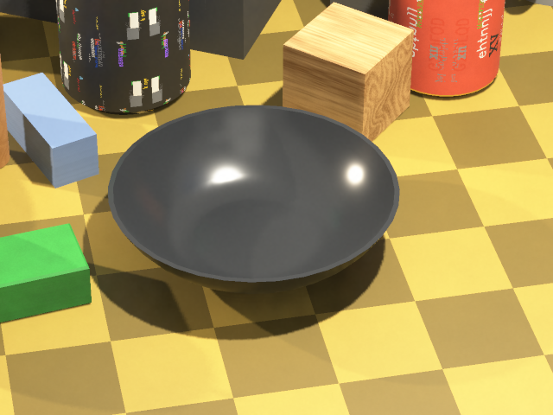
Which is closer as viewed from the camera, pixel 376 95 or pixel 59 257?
pixel 59 257

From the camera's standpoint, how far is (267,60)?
4.284ft

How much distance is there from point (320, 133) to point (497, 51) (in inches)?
6.04

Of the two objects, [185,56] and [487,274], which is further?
[185,56]

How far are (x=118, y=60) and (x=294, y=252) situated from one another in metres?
0.179

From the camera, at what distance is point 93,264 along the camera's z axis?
1.136m

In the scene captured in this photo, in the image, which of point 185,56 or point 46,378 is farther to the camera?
point 185,56

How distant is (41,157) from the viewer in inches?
47.16

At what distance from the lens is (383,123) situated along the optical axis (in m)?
1.238

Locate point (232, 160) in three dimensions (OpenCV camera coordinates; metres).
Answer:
(-0.026, -0.028, 1.192)

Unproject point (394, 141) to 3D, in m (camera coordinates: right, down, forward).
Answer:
(0.074, -0.041, 1.234)

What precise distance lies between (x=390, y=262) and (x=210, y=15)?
9.66 inches

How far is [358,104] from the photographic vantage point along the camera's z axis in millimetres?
1206

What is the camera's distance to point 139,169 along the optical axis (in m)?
1.160

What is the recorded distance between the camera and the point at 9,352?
1.077 meters

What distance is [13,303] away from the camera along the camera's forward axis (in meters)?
1.089

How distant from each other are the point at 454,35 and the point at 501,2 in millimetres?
38
